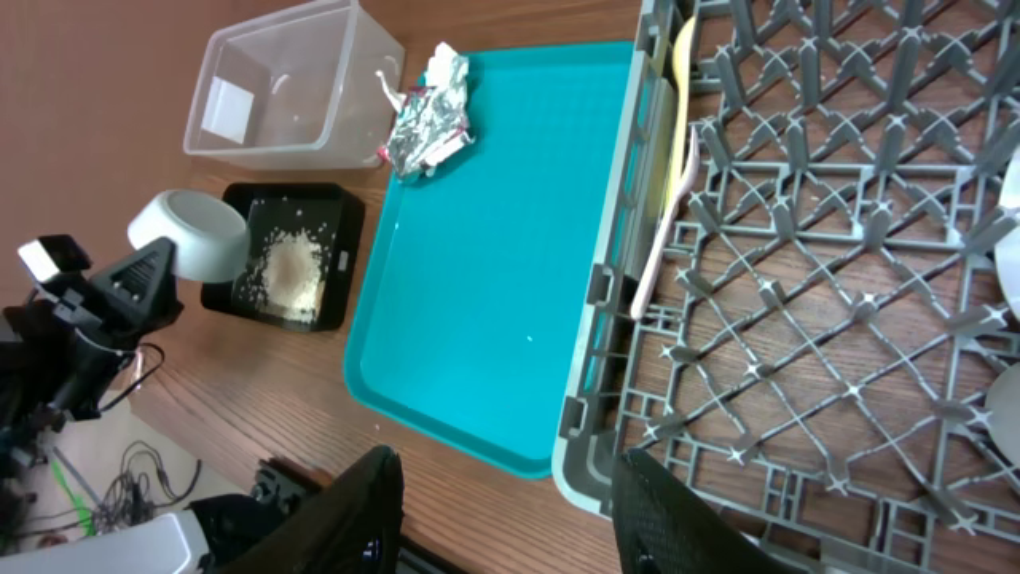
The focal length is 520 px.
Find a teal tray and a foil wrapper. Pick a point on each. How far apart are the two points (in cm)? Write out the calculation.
Teal tray: pixel (458, 356), depth ~ 53.8 cm
Foil wrapper: pixel (431, 134), depth ~ 55.3 cm
Offset in the image plane ~ 23.7 cm
Depth offset = 55.3 - 53.8 = 1.5 cm
Distance = sqrt(offset in the image plane**2 + depth offset**2) = sqrt(23.7**2 + 1.5**2) = 23.7 cm
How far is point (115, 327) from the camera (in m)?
0.50
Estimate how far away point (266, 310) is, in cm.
72.2
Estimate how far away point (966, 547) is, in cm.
30.9
